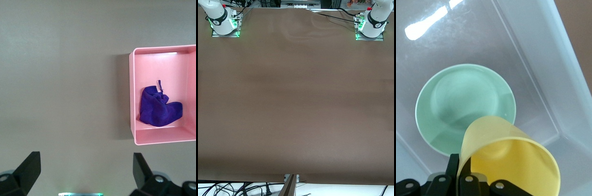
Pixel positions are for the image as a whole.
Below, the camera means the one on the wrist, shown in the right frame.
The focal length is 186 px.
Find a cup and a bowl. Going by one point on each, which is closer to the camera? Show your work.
Cup: pixel (508, 164), depth ≈ 20.2 cm
Bowl: pixel (461, 105), depth ≈ 26.4 cm
Comparison: 20.2 < 26.4
Closer to the camera: cup
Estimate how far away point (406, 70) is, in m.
0.244
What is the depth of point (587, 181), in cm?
22.0
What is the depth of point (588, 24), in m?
0.252
